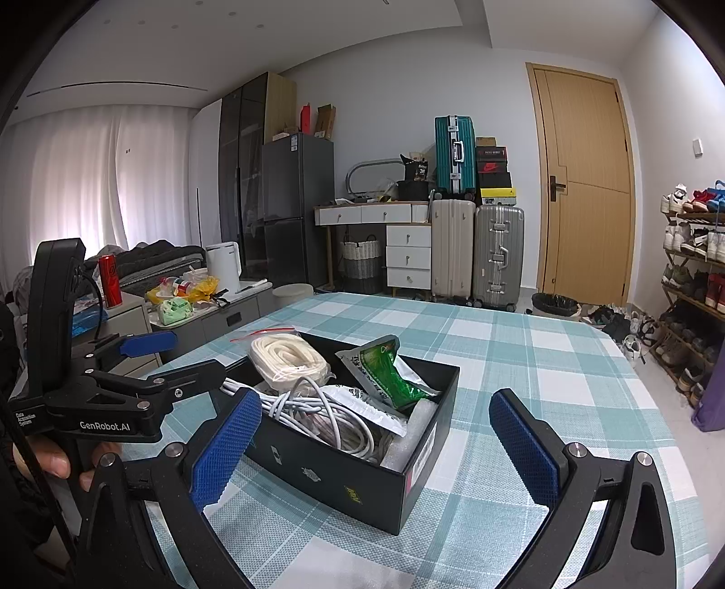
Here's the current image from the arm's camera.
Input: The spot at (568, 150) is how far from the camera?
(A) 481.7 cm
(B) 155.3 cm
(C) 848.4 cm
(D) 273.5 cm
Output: (B) 155.3 cm
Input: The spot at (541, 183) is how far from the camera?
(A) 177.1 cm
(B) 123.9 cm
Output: (A) 177.1 cm
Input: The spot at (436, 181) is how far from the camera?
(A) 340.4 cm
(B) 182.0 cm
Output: (B) 182.0 cm
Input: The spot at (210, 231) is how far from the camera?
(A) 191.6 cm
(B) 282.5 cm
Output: (B) 282.5 cm
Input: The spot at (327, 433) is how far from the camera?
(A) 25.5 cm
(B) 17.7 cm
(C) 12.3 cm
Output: (B) 17.7 cm
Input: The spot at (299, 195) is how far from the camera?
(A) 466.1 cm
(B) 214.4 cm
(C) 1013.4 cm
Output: (B) 214.4 cm
